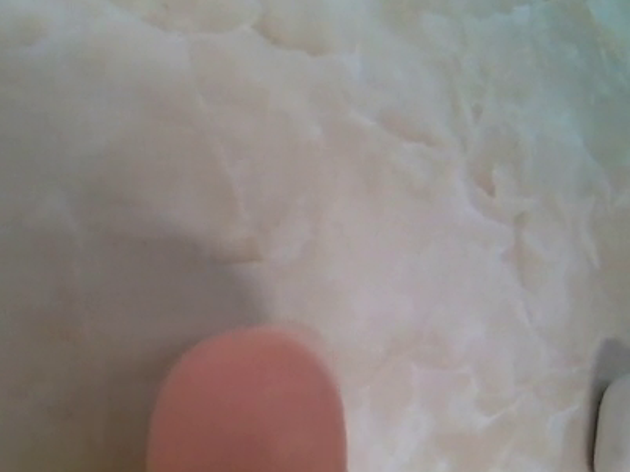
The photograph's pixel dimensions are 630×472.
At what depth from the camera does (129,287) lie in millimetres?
98

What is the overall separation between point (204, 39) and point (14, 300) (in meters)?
0.058

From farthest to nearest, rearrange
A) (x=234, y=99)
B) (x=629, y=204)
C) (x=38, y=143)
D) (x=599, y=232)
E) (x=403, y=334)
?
(x=629, y=204) → (x=599, y=232) → (x=403, y=334) → (x=234, y=99) → (x=38, y=143)

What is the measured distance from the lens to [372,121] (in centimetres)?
14.4

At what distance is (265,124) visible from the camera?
12.2 centimetres

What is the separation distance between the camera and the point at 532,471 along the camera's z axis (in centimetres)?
18.0

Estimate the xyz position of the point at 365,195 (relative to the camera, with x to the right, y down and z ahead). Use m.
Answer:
(0.011, -0.009, 0.140)

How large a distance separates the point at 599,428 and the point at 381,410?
108 millimetres

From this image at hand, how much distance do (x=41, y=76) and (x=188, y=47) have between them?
0.028 metres

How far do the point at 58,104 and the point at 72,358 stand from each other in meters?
0.039

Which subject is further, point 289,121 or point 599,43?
point 599,43

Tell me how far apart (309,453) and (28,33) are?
7.4cm

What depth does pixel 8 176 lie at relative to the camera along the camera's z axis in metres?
0.087

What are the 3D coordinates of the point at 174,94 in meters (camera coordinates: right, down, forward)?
(-0.024, -0.024, 0.108)

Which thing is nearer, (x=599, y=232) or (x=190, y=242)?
(x=190, y=242)

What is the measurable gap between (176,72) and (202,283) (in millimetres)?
37

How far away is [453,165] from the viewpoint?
165mm

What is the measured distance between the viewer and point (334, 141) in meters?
0.135

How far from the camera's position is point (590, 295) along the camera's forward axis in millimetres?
215

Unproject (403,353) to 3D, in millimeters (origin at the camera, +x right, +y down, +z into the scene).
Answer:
(21, 28, 145)

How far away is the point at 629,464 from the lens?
19.6 cm

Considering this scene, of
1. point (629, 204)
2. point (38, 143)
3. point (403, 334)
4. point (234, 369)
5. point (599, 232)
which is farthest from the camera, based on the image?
point (629, 204)

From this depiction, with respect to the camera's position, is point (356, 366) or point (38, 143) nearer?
point (38, 143)
